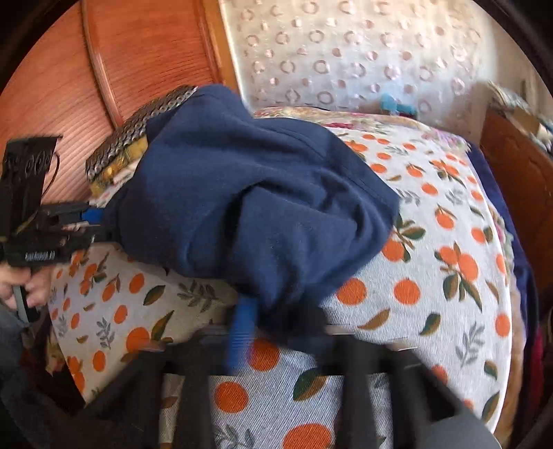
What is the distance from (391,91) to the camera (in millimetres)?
1286

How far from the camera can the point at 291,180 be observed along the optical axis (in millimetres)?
113

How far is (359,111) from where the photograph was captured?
5.088 ft

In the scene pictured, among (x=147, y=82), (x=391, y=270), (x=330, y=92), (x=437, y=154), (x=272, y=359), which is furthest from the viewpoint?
(x=330, y=92)

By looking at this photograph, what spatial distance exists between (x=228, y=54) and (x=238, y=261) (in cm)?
231.5

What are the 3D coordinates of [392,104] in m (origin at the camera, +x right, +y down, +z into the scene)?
(0.935, -1.025, 1.305)

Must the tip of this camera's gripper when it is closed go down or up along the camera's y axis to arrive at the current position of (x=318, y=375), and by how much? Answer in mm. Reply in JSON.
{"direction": "down", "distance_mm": 30}

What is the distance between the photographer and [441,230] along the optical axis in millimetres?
134

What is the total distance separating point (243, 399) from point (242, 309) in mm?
46

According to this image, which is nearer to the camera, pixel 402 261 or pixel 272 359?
pixel 272 359

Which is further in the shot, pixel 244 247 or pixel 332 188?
pixel 332 188

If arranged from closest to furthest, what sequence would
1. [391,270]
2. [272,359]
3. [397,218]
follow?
[272,359], [391,270], [397,218]

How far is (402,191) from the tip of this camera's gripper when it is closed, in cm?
14.1

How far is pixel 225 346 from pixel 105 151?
434 millimetres

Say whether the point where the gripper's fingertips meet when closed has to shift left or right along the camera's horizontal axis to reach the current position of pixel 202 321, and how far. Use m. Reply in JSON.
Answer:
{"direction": "left", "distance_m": 0.043}

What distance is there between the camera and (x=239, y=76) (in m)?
1.759

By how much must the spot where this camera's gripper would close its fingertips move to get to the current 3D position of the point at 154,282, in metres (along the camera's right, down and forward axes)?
(-0.087, -0.001, 0.005)

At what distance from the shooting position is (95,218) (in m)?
0.155

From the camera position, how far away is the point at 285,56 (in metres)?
1.441

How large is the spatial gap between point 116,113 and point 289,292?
989 mm

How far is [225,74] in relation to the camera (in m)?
1.627

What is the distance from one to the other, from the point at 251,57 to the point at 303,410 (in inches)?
90.94

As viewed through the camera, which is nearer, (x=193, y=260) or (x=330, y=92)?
(x=193, y=260)

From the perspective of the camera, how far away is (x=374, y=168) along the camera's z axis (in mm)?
197

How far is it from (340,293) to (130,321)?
13.7 centimetres

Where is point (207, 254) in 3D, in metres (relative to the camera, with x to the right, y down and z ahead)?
(-0.034, 0.010, 0.104)

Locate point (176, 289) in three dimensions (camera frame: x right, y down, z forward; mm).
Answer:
(-65, 37, 129)
